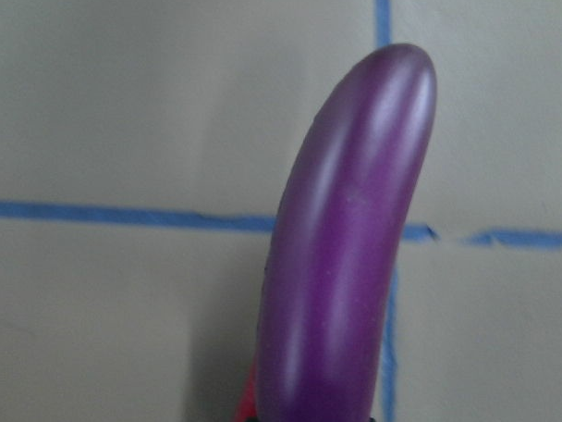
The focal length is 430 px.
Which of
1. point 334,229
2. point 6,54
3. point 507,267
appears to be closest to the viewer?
point 334,229

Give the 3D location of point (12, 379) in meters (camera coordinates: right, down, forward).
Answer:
(-0.149, 0.093, 0.236)

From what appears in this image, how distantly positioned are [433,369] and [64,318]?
0.676 feet

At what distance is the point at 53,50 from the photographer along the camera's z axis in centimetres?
25.2

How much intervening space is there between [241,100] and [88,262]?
0.126 meters

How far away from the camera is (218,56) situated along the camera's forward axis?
0.248 metres

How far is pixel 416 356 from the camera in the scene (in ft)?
0.768

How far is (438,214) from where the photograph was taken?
0.763 ft

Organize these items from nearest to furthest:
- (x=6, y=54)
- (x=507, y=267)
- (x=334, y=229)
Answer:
(x=334, y=229), (x=507, y=267), (x=6, y=54)

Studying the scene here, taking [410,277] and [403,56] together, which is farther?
[410,277]

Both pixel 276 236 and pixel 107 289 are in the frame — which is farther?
pixel 107 289

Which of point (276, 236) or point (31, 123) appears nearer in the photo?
point (276, 236)

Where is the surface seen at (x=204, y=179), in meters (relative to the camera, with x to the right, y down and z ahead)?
(-0.043, -0.017, 0.242)

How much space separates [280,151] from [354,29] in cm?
8.3

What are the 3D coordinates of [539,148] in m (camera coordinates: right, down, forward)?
(0.141, -0.034, 0.235)

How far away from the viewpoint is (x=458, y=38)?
247 millimetres

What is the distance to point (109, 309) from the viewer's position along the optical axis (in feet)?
0.787

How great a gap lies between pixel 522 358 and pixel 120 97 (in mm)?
267

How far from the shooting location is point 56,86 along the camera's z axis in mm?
250

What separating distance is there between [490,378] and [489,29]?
19.6cm

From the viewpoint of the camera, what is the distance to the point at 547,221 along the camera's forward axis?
0.237 metres

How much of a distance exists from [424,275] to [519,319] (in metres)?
0.057

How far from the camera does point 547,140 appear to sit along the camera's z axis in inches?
9.48
